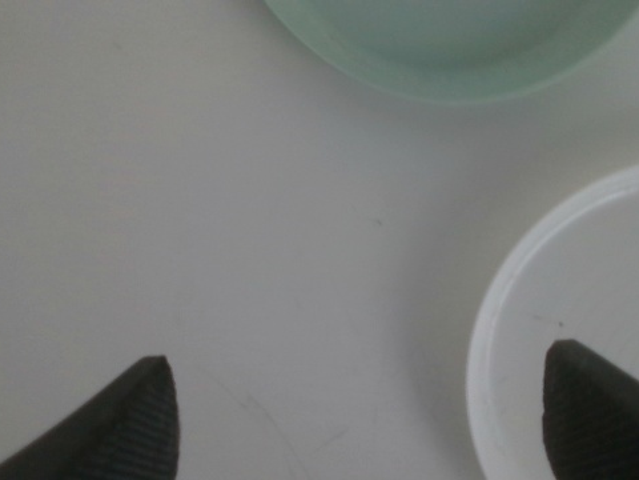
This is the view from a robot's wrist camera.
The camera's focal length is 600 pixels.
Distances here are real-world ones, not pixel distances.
Q: distance between the spot at pixel column 193, row 452 and the spot at pixel column 65, row 199?
About 4.7in.
Less than 5in from the camera: is that where the spot at pixel column 434, row 218 is?
No.
Is the spot at pixel column 65, row 199 in excess of 20in from the lens?
No.
The spot at pixel column 140, row 102 closer than 6in to the lens?
No.
Based on this photo, what's the distance between the spot at pixel column 140, row 102 and the spot at pixel column 434, row 218?
5.2in
